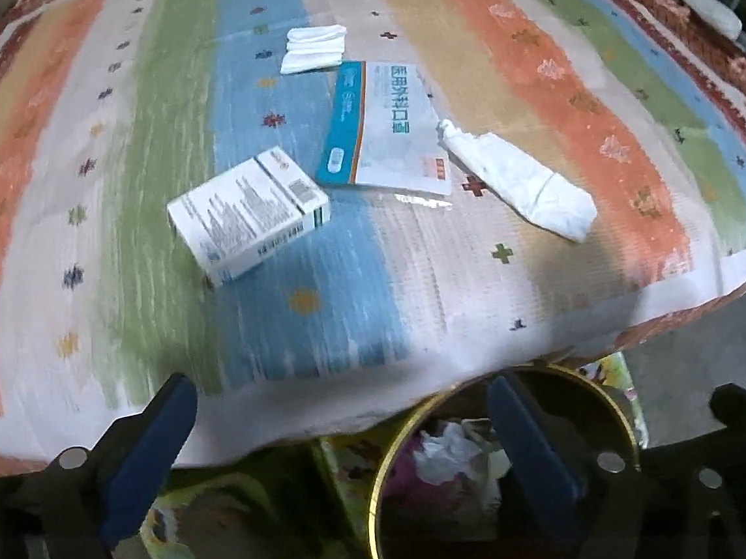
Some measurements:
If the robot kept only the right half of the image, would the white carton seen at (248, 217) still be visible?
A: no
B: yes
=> A
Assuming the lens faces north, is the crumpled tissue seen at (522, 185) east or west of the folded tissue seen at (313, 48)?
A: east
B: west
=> A
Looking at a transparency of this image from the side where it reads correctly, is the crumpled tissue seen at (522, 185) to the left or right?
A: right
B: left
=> A
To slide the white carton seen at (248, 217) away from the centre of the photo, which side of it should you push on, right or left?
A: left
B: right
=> B
